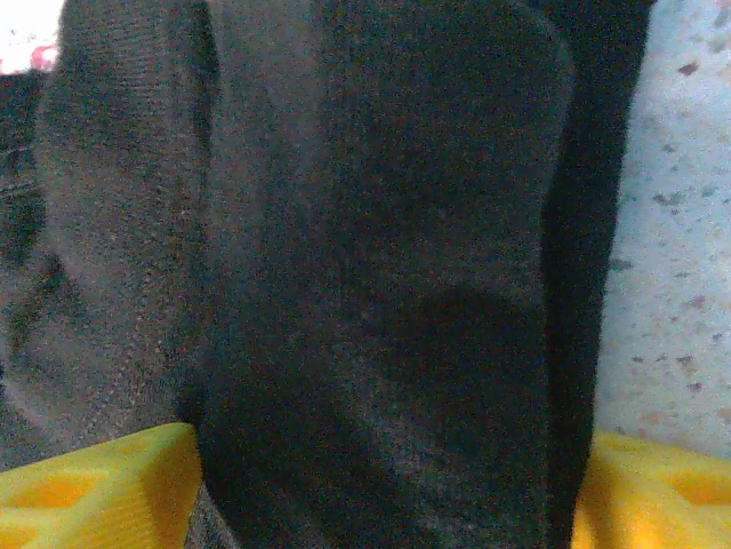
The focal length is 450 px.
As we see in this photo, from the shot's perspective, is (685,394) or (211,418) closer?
(685,394)

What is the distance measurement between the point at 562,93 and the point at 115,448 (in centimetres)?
10.1

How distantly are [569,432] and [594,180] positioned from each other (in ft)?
0.152

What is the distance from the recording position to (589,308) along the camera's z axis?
0.087 metres

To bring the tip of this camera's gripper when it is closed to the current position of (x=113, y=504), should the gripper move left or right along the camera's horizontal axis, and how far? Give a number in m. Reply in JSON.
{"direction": "left", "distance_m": 0.037}

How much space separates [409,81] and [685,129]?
0.153 ft

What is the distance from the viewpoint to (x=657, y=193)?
0.073m

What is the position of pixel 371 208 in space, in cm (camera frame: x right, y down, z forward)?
(0.1, -1.4, 8.8)

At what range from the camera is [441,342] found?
87 millimetres

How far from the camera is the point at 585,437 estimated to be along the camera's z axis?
0.078m

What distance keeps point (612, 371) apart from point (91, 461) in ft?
0.304

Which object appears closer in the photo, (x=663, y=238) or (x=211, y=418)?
(x=663, y=238)

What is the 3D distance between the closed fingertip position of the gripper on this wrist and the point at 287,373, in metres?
0.024

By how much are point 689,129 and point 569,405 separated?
52 millimetres

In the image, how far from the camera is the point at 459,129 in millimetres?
82

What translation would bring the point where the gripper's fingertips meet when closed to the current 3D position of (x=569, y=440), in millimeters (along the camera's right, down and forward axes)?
(34, -6, -15)

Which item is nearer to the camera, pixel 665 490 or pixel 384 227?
pixel 665 490

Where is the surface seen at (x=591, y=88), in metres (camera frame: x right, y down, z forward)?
(0.039, -0.034, 0.078)

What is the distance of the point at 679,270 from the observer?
74 millimetres

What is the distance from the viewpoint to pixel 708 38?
0.067 metres

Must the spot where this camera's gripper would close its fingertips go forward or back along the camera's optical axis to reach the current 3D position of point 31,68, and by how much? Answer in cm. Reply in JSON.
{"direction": "forward", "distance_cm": 8.1}

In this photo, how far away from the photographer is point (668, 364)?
0.253 ft

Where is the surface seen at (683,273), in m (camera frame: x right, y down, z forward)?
(0.053, -0.001, 0.074)

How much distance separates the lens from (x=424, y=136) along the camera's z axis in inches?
3.30

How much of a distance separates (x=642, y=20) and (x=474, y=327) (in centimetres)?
5.7
